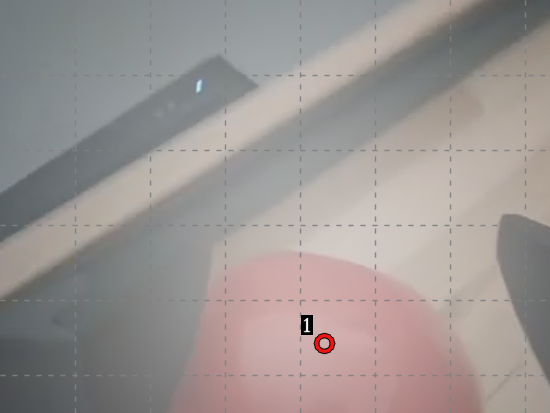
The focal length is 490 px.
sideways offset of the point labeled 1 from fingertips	9 mm left
